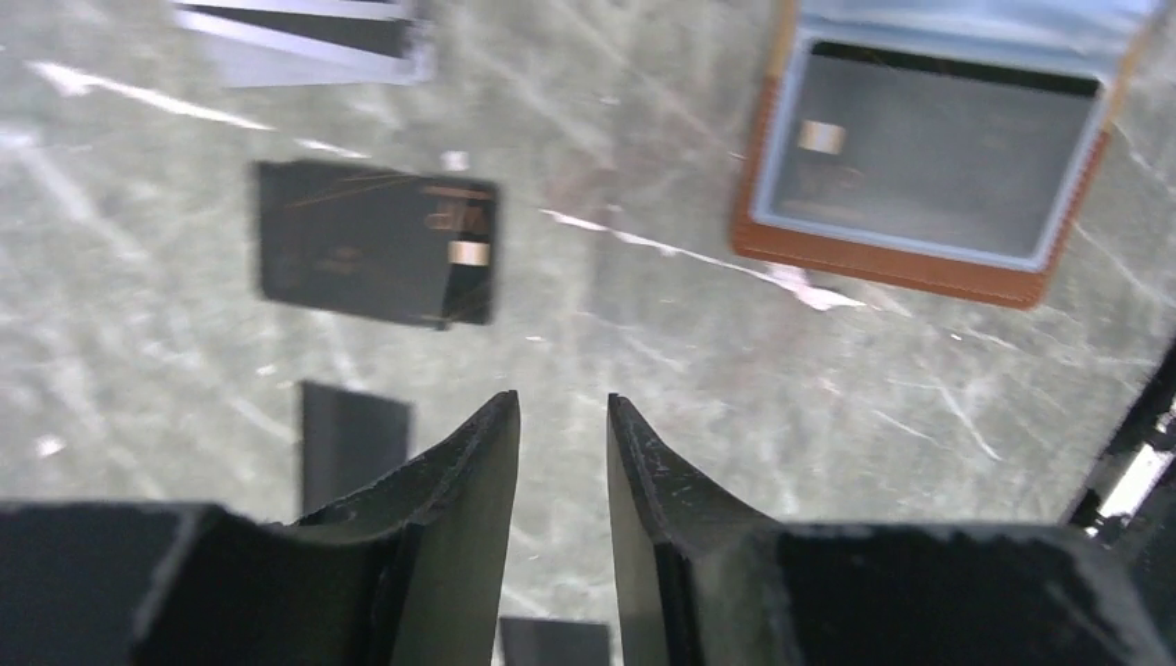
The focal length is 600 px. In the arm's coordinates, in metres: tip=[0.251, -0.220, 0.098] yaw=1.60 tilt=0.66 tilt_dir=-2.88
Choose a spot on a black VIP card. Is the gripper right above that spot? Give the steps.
Black VIP card: pixel (377, 236)
Going straight down, the gripper lands at: (611, 329)
Error right in the image ≈ -0.091 m
Error up in the image ≈ 0.034 m
Image right, in the arm's axes = (cos(yaw), sin(yaw)) = (cos(1.60), sin(1.60)) = (-0.029, 1.000)
Image up, in the arm's axes = (-sin(yaw), cos(yaw)) = (-1.000, -0.029)
Move = error right × image right + error up × image up = -0.091 × (-0.029, 1.000) + 0.034 × (-1.000, -0.029) = (-0.031, -0.092) m
Goal = tip + move = (0.251, -0.220) + (-0.031, -0.092) = (0.220, -0.312) m
Distance to move = √((-0.031)² + (-0.092)²) = 0.097 m
Lined up (within 0.02 m)? 0.097 ≥ 0.02, so no
